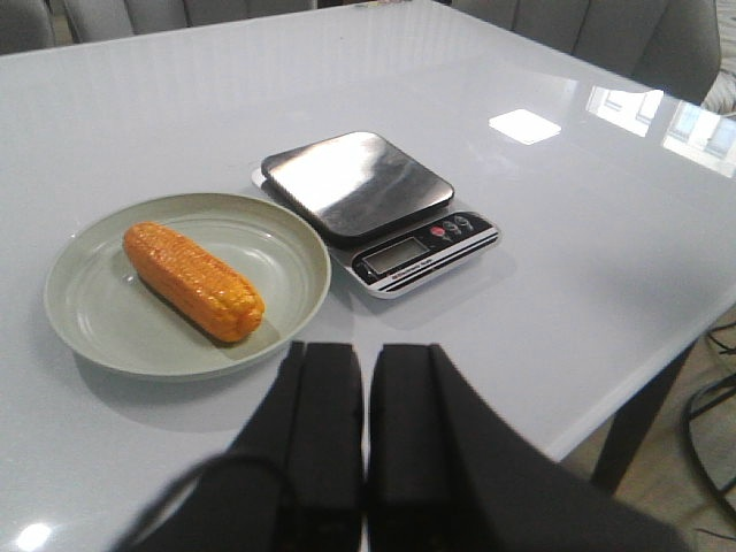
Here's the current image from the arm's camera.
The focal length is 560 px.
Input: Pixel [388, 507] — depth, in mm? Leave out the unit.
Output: 75
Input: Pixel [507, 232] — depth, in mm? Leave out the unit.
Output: 532
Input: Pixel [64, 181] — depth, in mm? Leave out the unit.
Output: 543
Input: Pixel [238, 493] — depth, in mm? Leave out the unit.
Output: 68
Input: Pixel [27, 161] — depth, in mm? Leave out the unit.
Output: 565
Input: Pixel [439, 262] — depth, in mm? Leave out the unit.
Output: 450
